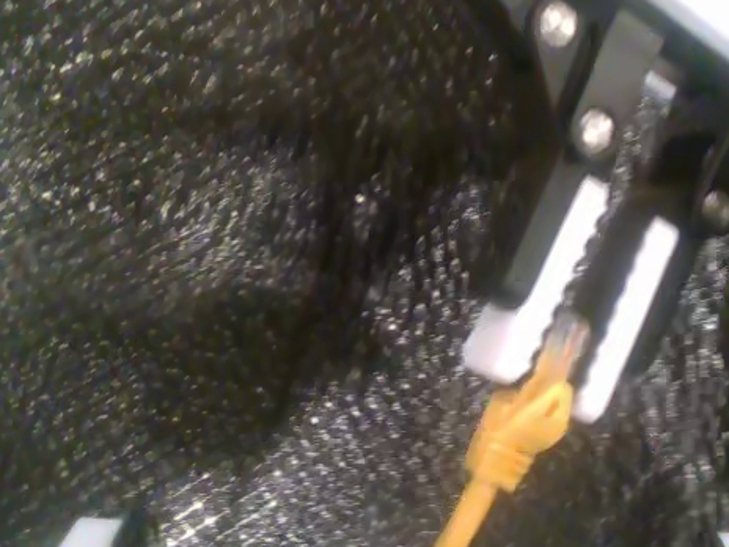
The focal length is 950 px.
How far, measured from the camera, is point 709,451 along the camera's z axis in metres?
0.488

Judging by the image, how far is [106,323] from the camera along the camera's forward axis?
1.442 feet

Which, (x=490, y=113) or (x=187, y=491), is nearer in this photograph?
(x=187, y=491)

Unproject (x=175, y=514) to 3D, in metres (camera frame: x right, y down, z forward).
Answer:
(-0.085, 0.109, 0.436)

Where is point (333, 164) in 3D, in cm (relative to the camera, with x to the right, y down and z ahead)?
(-1.5, -5.3, 46.4)

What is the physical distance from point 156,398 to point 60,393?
4.1 cm

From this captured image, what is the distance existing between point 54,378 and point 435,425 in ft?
0.577

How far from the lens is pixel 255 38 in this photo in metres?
0.463

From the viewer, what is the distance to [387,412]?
45.9cm

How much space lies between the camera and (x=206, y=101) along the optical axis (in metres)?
0.456

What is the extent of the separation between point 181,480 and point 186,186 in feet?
0.441

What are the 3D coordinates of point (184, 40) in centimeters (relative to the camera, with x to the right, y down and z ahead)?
(-8.3, -10.8, 45.7)

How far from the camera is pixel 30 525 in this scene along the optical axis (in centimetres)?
42.4

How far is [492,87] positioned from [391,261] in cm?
10.4

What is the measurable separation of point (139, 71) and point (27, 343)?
13.3 centimetres

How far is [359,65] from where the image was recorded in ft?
1.545

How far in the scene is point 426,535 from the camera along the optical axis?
1.499 ft

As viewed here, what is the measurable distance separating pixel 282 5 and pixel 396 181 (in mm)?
99

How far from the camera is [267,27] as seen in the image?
46.5 centimetres

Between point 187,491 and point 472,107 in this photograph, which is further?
point 472,107
